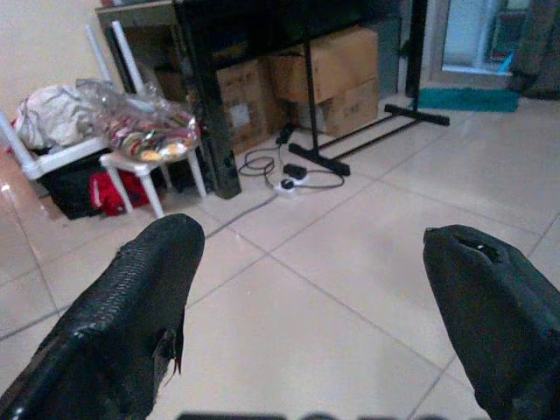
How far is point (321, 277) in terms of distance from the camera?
37.97 inches

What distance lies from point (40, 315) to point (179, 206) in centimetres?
54.7

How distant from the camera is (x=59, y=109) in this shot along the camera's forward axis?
1.26 m

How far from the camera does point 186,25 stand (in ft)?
3.39

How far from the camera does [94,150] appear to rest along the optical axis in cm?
128.6

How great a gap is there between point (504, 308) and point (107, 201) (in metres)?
1.40

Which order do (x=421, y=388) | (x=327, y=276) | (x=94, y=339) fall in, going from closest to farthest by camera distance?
(x=94, y=339), (x=421, y=388), (x=327, y=276)

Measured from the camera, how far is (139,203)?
1360mm

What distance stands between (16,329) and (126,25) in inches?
40.66

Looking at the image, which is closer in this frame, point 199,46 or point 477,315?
point 477,315

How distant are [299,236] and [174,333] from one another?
1041 millimetres

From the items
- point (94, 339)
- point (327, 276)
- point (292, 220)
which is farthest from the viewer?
point (292, 220)

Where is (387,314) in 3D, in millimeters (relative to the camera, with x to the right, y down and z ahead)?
(243, 248, 846)

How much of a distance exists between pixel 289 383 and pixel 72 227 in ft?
3.36

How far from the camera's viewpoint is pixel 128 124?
1090 mm

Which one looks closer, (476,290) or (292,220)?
(476,290)

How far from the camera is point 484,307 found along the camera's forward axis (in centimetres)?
7.4

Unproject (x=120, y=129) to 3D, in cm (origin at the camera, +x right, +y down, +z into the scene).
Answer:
(-50.4, -24.4, 109.6)

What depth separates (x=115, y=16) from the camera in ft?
4.21

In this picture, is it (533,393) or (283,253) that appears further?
(283,253)

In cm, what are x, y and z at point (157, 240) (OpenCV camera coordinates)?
(-2.8, 0.7, 7.9)

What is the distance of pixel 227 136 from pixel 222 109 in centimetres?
9.6

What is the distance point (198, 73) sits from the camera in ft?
3.64
